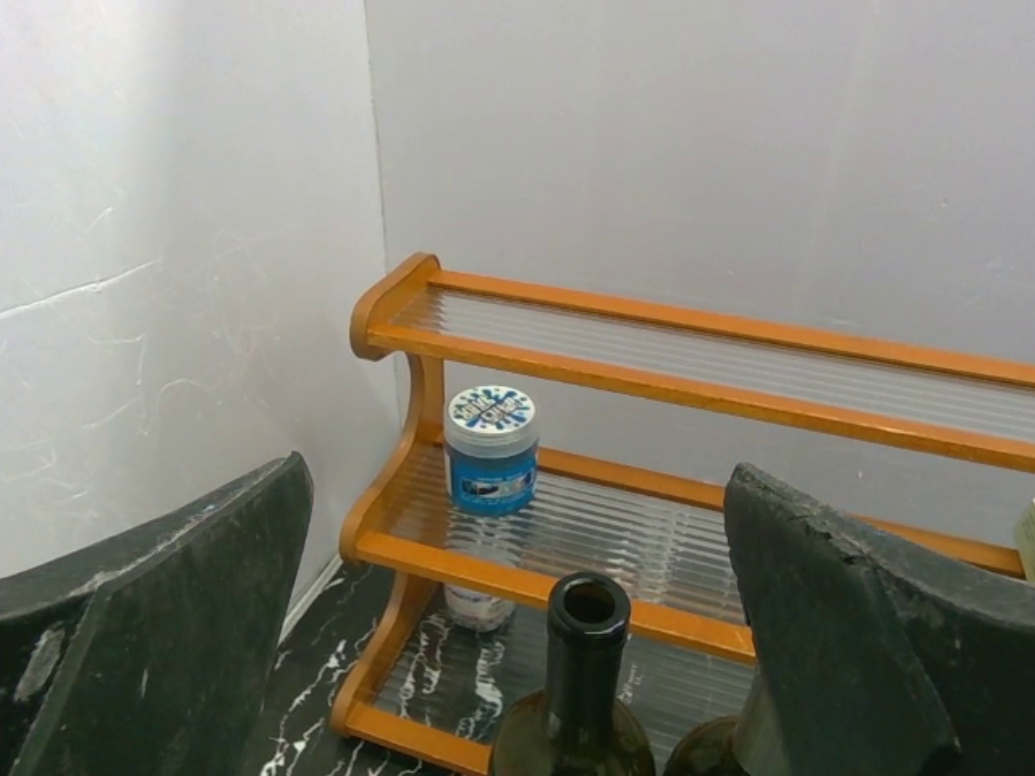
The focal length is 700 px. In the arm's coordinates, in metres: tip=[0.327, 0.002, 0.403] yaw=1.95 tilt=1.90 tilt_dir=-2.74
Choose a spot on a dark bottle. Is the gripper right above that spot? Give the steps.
Dark bottle: pixel (571, 734)
Going straight down, the gripper lands at: (501, 727)
Error right in the picture ≈ 0.028 m
Error up in the picture ≈ 0.046 m
Picture right, in the arm's axes = (cos(yaw), sin(yaw)) = (cos(1.95), sin(1.95)) = (-0.370, 0.929)
Picture up, in the arm's axes = (-sin(yaw), cos(yaw)) = (-0.929, -0.370)
Move = error right × picture right + error up × picture up = 0.028 × (-0.370, 0.929) + 0.046 × (-0.929, -0.370) = (-0.053, 0.009) m
Target = tip + move = (0.327, 0.002) + (-0.053, 0.009) = (0.274, 0.011) m
Length of the move = √((-0.053)² + 0.009²) = 0.054 m
Lined up (within 0.02 m)? 0.054 ≥ 0.02, so no
